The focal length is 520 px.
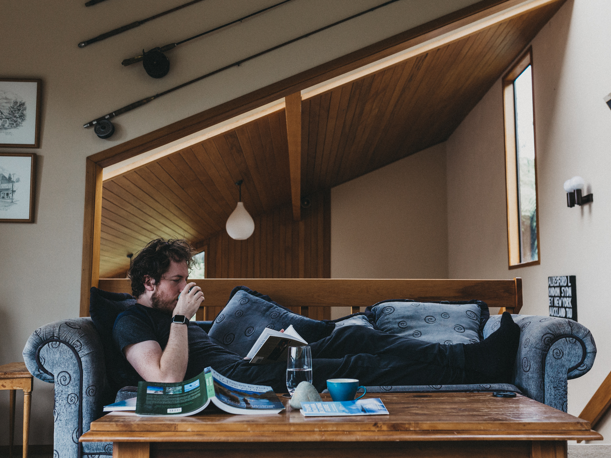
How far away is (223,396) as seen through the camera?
1.34 meters

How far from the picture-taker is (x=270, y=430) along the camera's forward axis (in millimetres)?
1191

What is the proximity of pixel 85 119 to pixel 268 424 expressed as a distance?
2.24 m

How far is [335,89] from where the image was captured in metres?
4.46

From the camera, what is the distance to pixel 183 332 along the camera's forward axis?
1780 millimetres

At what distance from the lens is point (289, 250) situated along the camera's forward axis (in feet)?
25.6

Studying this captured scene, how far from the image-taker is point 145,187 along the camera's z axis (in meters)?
4.69

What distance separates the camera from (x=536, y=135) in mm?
4842

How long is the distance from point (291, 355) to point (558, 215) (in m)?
3.64

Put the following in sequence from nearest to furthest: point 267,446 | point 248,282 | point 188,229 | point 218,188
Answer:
point 267,446 < point 248,282 < point 218,188 < point 188,229

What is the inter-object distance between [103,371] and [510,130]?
4.98 meters

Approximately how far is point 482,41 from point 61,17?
3.52 m

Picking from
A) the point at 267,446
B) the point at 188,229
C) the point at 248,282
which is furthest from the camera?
the point at 188,229

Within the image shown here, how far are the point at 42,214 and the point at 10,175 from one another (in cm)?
27

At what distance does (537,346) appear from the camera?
74.9 inches

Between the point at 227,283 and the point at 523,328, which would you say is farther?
the point at 227,283

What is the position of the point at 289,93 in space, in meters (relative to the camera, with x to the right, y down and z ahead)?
(-0.10, -0.79, 3.04)

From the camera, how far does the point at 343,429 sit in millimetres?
1192

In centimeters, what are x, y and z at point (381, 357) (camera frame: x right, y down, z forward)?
(30, 50, 201)

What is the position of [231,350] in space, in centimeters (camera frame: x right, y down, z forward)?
(-34, 55, 236)

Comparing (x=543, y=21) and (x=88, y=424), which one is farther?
(x=543, y=21)

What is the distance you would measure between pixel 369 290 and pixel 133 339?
1518mm
